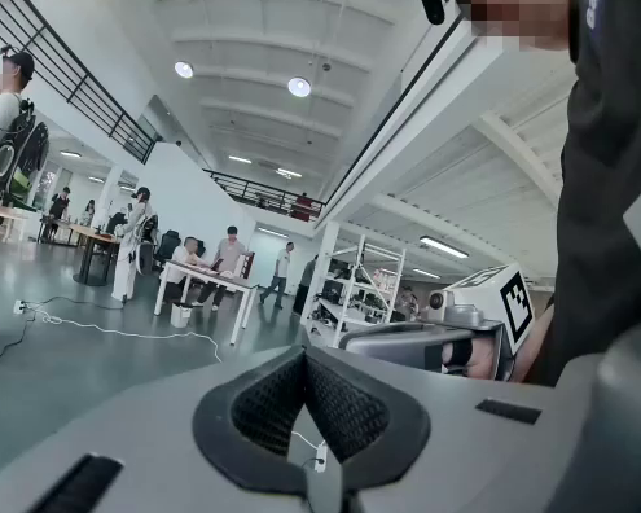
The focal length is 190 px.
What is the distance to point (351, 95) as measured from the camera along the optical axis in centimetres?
439.2

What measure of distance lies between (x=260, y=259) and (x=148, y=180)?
4.27 m

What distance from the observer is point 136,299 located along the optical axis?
2136 mm

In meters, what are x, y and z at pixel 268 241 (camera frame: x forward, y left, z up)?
(5.981, 1.625, 0.470)

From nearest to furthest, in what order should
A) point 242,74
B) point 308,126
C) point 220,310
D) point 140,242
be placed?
point 140,242 → point 220,310 → point 242,74 → point 308,126

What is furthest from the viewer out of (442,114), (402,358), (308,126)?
(308,126)

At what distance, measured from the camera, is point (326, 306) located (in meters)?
2.91

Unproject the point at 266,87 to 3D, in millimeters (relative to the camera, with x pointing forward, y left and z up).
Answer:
(4608, 1529, 5107)

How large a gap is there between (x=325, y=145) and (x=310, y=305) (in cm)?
595.6

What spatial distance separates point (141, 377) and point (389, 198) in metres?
3.64

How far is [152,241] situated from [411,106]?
3.47m

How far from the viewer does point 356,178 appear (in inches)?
111.03

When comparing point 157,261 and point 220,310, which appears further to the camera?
point 157,261

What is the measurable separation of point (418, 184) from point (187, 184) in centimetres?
554.7

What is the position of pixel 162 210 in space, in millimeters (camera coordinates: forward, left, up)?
(4324, 4332, 1270)

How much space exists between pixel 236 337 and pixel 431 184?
328.7 centimetres

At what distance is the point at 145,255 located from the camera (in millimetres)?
2122

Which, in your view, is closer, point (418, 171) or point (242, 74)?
point (418, 171)

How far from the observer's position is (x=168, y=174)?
441.9 cm

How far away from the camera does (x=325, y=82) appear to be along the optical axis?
163.47 inches

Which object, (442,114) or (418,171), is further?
(418,171)

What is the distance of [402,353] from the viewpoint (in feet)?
0.47

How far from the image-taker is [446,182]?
2.25m
